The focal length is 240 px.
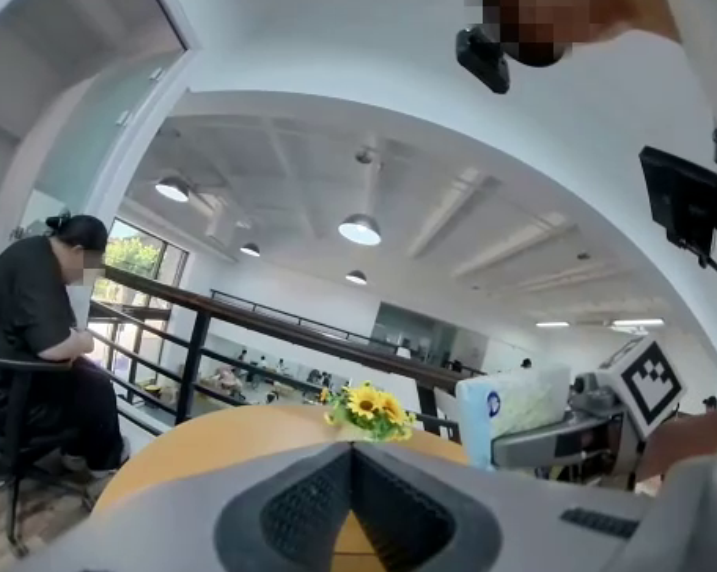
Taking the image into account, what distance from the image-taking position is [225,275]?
5635mm

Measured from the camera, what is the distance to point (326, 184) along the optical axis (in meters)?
3.912

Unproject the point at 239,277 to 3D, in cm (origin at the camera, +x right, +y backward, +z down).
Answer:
(-298.4, -564.9, -28.4)

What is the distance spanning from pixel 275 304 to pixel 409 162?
4265mm

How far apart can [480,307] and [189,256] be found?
7.136 m

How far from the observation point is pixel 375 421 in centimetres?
44.1

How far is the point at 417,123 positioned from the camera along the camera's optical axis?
101.0 cm

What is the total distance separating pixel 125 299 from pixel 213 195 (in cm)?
284.3

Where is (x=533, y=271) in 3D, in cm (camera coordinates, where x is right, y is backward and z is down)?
(345.2, -420.1, -39.7)

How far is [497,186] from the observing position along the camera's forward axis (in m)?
2.836

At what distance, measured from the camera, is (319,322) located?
5.590 meters

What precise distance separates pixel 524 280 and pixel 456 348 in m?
2.207

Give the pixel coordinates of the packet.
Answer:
[521,409]

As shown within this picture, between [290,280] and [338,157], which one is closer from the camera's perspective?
[338,157]

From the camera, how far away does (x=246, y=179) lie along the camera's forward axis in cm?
400.5

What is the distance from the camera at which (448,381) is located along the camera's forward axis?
0.844m

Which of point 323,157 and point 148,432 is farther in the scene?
point 323,157

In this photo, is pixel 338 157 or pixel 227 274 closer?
pixel 338 157
